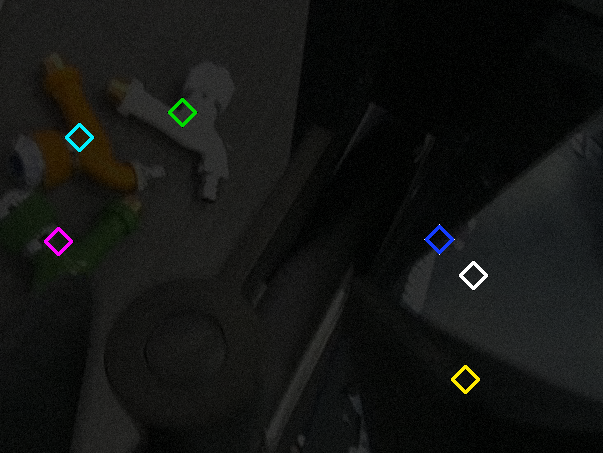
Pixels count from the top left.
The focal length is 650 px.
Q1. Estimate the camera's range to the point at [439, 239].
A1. 19.6 centimeters

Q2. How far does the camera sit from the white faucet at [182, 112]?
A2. 48.2 centimeters

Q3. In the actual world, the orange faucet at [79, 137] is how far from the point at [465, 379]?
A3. 38.0 centimeters

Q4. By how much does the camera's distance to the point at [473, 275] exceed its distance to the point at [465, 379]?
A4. 55.8 centimeters

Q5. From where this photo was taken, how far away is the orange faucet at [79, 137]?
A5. 41.9 centimeters

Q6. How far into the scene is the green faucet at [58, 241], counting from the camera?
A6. 38.5 centimeters

